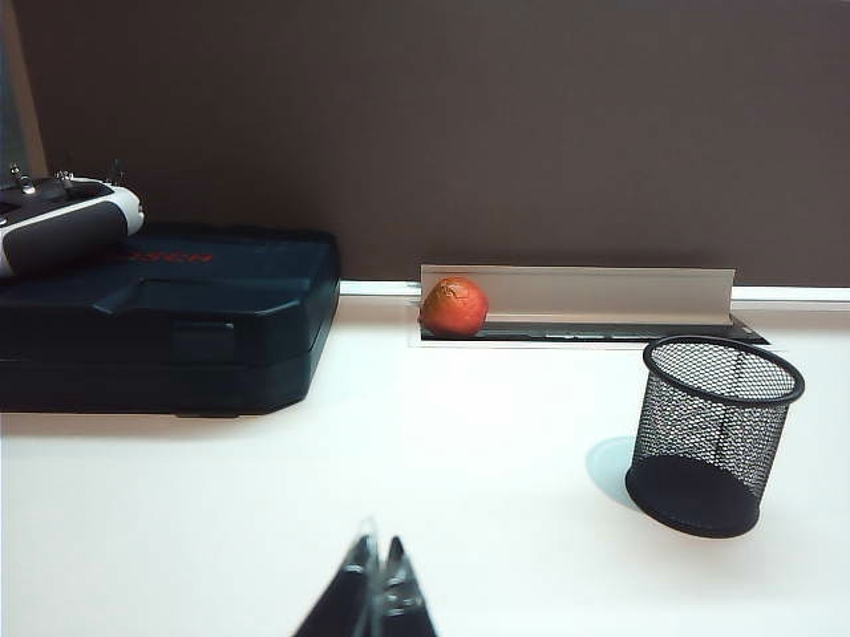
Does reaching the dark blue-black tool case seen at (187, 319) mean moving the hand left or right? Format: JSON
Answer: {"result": "left"}
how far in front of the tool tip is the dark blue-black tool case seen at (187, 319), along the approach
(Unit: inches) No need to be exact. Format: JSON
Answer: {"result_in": 13}
